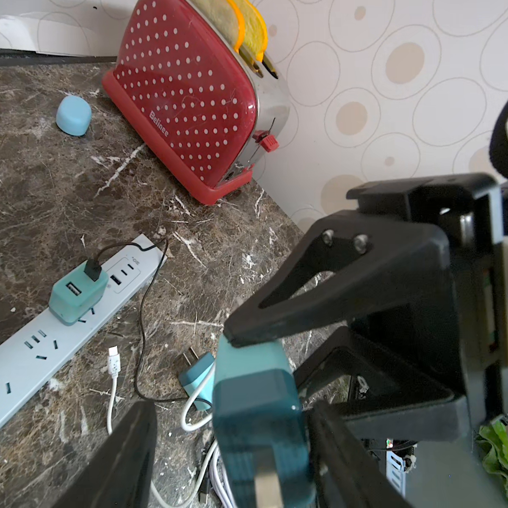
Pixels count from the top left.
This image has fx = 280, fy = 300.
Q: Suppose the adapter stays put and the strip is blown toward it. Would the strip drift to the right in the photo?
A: yes
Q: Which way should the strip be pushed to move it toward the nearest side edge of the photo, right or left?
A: left
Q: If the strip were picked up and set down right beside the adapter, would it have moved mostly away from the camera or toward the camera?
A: toward the camera
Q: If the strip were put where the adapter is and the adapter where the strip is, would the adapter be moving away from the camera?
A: yes
